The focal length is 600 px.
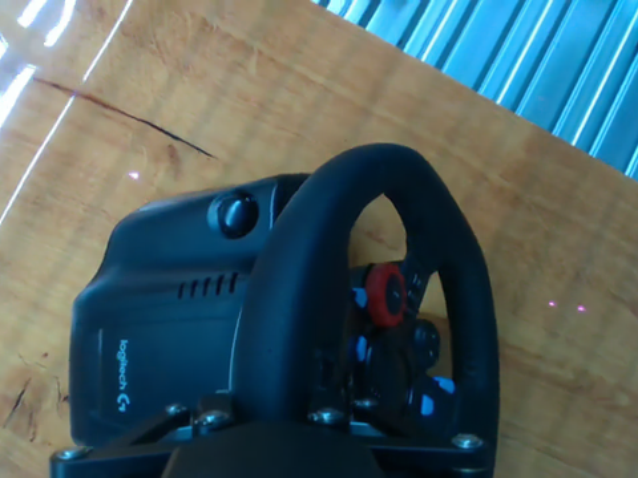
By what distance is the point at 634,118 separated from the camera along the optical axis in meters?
0.579

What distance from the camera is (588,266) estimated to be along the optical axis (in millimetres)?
556

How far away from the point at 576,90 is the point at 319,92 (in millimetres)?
240

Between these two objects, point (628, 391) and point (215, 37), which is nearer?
point (215, 37)

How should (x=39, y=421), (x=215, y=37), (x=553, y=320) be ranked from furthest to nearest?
1. (x=553, y=320)
2. (x=215, y=37)
3. (x=39, y=421)

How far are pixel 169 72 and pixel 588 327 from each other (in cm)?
42.9

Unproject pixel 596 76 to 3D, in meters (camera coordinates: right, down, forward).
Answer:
(0.256, -0.151, 0.576)

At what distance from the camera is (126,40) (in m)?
0.500

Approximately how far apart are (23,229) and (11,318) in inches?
2.84

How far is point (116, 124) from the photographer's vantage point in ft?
1.621

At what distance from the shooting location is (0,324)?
1.538ft

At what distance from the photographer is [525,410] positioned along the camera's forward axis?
1.761ft

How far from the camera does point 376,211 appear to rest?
0.529 meters

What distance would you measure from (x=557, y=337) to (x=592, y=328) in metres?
0.034

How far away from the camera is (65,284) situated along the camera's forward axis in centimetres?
47.9

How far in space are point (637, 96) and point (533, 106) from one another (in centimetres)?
10.4

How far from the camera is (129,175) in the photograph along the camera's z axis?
493mm

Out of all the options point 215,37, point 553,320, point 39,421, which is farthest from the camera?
point 553,320

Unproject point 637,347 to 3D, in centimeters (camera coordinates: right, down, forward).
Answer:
(28.4, 9.7, 55.9)

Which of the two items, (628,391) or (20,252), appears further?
(628,391)

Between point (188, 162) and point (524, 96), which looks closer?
point (188, 162)

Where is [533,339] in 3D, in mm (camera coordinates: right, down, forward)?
(188, 88, 543)

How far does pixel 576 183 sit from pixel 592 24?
0.154 metres
